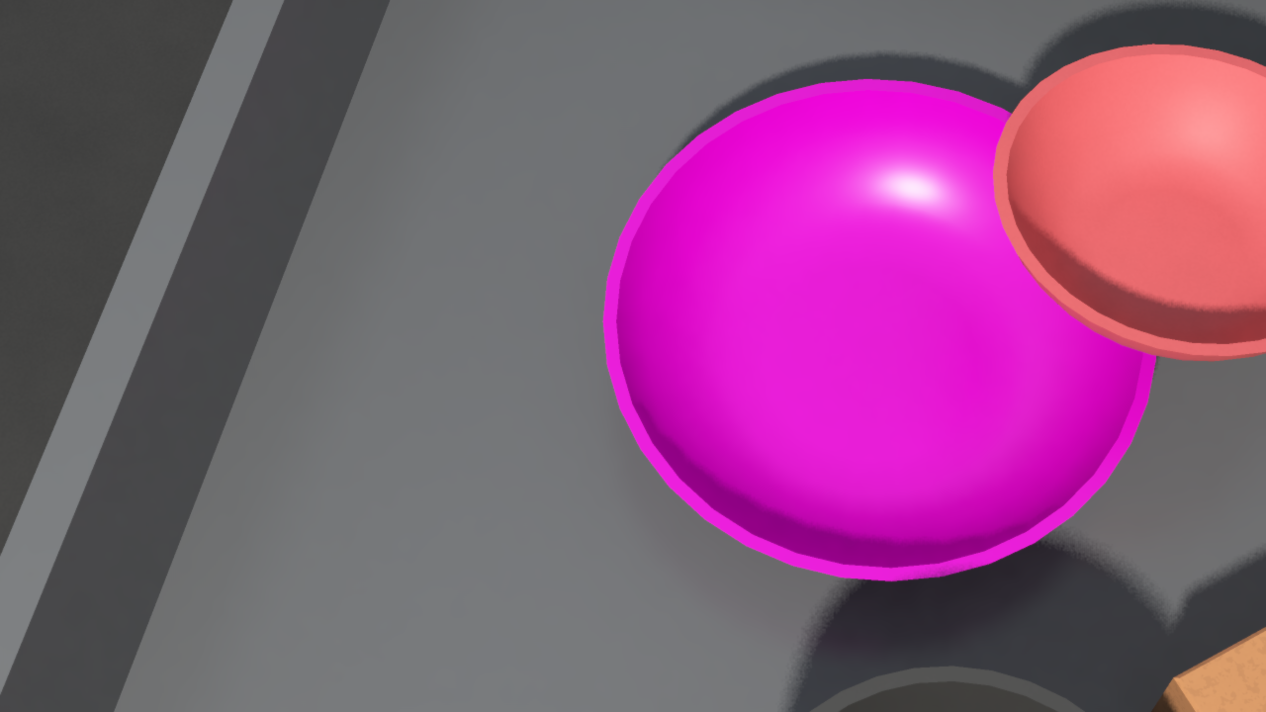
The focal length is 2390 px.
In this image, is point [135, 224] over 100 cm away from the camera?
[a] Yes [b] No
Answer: [b]
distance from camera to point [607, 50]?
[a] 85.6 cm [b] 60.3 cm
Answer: [b]
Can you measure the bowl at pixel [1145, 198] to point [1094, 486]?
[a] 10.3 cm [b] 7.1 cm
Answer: [b]
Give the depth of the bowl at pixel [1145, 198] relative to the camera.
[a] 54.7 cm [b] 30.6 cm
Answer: [a]
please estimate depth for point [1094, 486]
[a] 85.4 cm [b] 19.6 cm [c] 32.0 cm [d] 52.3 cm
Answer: [d]
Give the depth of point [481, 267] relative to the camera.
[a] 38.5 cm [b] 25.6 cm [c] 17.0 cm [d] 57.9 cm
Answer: [d]
